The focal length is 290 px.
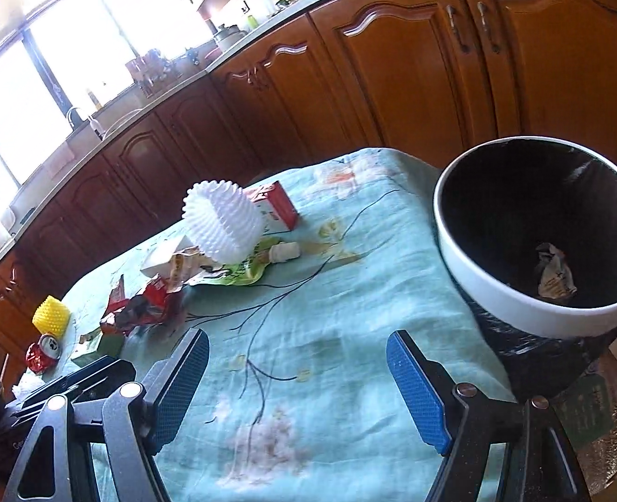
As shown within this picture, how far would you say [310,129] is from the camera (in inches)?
41.60

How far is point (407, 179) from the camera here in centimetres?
28.5

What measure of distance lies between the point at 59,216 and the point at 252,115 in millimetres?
1145

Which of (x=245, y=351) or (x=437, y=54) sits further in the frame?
(x=437, y=54)

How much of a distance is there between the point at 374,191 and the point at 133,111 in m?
1.815

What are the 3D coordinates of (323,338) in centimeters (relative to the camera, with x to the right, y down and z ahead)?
(1.1, 5.9, 18.4)

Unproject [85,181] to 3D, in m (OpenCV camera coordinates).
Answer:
(-1.118, -0.362, 1.082)

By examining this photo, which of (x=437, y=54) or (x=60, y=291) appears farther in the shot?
(x=60, y=291)

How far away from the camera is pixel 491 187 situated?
23.1 cm

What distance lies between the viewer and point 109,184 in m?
1.168

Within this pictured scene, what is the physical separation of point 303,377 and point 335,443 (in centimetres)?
5.0

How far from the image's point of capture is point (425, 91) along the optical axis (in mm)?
579

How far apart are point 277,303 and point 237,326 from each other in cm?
4.0

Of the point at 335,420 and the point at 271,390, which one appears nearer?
the point at 335,420

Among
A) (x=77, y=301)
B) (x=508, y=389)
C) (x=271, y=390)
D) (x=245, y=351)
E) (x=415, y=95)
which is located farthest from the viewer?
(x=415, y=95)

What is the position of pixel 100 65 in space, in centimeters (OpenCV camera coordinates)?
(-144.1, -133.0, 126.9)

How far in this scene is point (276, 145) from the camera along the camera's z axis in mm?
1340

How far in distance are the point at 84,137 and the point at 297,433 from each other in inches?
80.17

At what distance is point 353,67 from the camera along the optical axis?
2.224ft

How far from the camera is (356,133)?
891 millimetres

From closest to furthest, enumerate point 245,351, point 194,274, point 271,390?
point 271,390 → point 245,351 → point 194,274

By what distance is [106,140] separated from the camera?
1087mm

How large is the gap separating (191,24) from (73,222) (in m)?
1.648
